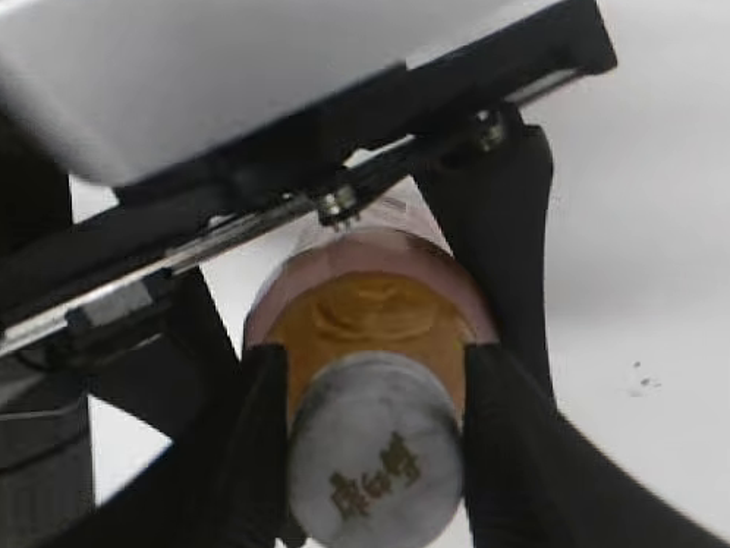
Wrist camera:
Operator: Which has the larger depth value, the spot at pixel column 584, row 494 or the spot at pixel column 260, row 273?
Robot: the spot at pixel column 260, row 273
Operator: Which has the larger depth value, the spot at pixel column 525, row 361 or the spot at pixel column 238, row 441?
Robot: the spot at pixel column 525, row 361
Operator: Which has the larger depth value, the spot at pixel column 606, row 405 or the spot at pixel column 54, row 326?
Robot: the spot at pixel column 606, row 405
